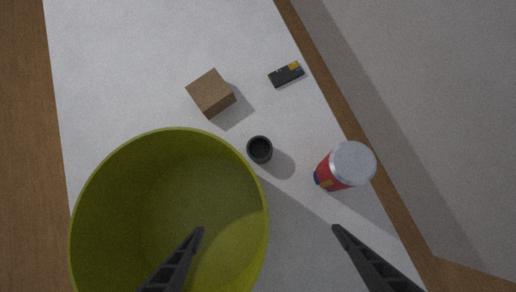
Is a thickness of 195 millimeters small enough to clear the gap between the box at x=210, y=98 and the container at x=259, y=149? No.
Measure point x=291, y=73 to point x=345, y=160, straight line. Roughly 240 millimeters.
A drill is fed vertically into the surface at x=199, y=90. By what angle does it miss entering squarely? Roughly 0 deg.
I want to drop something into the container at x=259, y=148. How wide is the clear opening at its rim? Roughly 37 millimeters.
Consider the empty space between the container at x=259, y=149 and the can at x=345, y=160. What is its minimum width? Roughly 76 millimeters.
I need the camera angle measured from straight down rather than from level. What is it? Roughly 16 deg.
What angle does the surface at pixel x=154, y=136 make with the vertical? Roughly 1 deg.
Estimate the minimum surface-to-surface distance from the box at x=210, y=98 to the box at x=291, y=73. Roughly 78 millimeters.
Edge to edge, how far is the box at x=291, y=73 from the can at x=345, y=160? Roughly 166 millimeters.
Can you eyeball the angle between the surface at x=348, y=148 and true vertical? Roughly 90 deg.
